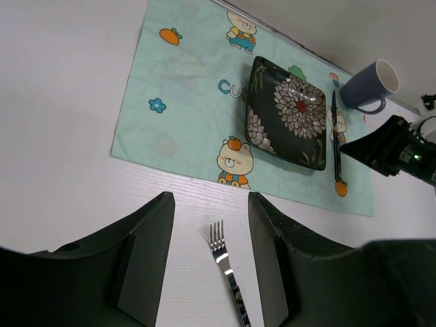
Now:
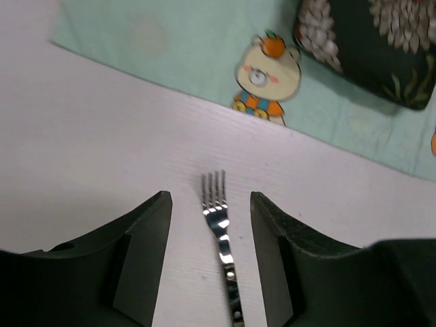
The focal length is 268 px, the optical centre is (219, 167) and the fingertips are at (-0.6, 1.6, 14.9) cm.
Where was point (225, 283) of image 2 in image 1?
[234, 303]
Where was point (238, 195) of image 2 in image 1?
[231, 239]
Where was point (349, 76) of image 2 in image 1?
[280, 155]
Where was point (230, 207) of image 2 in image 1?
[227, 247]
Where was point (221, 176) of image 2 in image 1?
[220, 223]
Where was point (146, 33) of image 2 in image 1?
[164, 144]
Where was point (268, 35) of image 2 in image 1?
[230, 138]
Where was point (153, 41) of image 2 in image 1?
[168, 148]
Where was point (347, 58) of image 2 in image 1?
[276, 146]
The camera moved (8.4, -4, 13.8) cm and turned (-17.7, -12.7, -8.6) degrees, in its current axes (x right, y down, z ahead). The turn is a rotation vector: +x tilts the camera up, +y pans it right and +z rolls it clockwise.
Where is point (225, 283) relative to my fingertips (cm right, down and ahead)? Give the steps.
In image 1: (234, 303)
Lens distortion: small
Without the rotation = (234, 303) rotated by (17.7, 12.7, 8.6) degrees = (277, 218)
Shift in y = 218 - 283 = -65 px
Pixels from centre = 218 - 167 = 51 px
Depth = (focal length * move down - pixels from centre * move ahead) / shift = (268 * (-4) - 51 * 13.8) / (-65) = (-1072 - 703.8) / (-65) = -1775.8 / (-65) = 27.3 cm
Right of the camera = (x - centre x) * depth / focal length = (225 - 219) * 27.3 / 268 = 0.6 cm
Down from the camera = (y - centre y) * depth / focal length = (283 - 167) * 27.3 / 268 = 11.8 cm
From the fingertips = (right, down, depth) - fingertips = (0.6, 11.8, 27.3) - (-0.6, 1.6, 14.9) = (1.2, 10.2, 12.4) cm
Is that point where the fingertips would close? no
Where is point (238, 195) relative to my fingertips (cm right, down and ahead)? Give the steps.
In image 1: (231, 239)
Lens distortion: small
Without the rotation = (231, 239) rotated by (17.7, 12.7, 8.6) degrees = (286, 161)
Shift in x = 286 - 238 = 48 px
Pixels from centre = 286 - 219 = 67 px
Depth = (focal length * move right - pixels from centre * move ahead) / shift = (268 * 8.4 - 67 * 13.8) / 48 = (2251.2 - 924.6) / 48 = 1326.6 / 48 = 27.6 cm
Right of the camera = (x - centre x) * depth / focal length = (238 - 219) * 27.6 / 268 = 2.0 cm
Down from the camera = (y - centre y) * depth / focal length = (195 - 167) * 27.6 / 268 = 2.9 cm
From the fingertips = (right, down, depth) - fingertips = (2.0, 2.9, 27.6) - (-0.6, 1.6, 14.9) = (2.6, 1.3, 12.7) cm
Is that point where the fingertips would close? no
